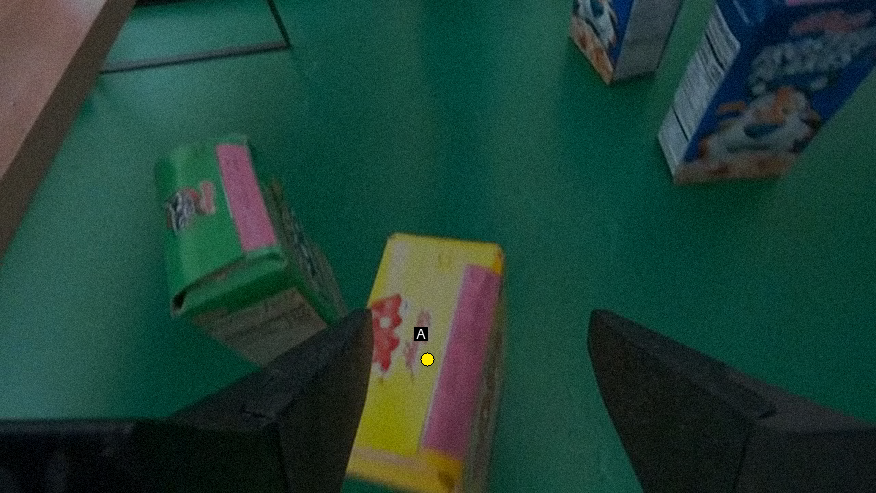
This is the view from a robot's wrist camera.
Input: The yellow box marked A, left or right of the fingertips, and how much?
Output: Close to 0.6 inches to the left.
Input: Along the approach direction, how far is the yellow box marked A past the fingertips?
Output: About 0.3 inches, forward only.
